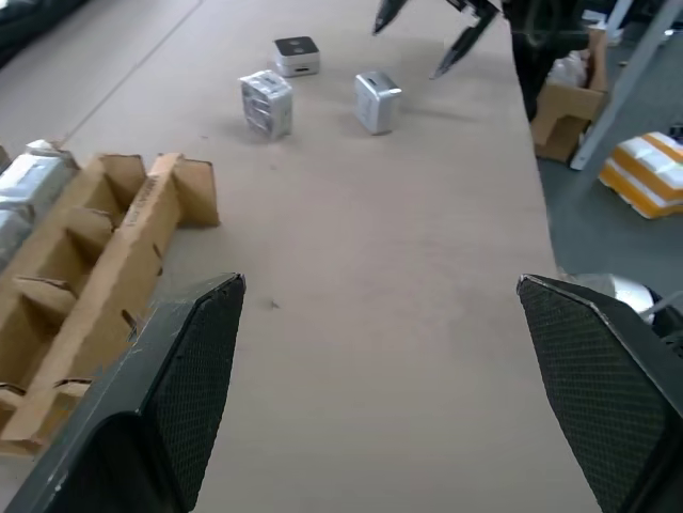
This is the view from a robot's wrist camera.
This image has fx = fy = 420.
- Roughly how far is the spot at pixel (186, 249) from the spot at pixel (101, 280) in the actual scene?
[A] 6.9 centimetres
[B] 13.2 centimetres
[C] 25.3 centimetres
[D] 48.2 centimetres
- A
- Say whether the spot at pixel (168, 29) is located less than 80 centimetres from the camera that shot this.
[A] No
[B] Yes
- B
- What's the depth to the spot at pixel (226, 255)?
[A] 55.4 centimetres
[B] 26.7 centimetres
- B
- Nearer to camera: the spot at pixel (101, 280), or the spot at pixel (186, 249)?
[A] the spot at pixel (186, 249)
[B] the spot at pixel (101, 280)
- B
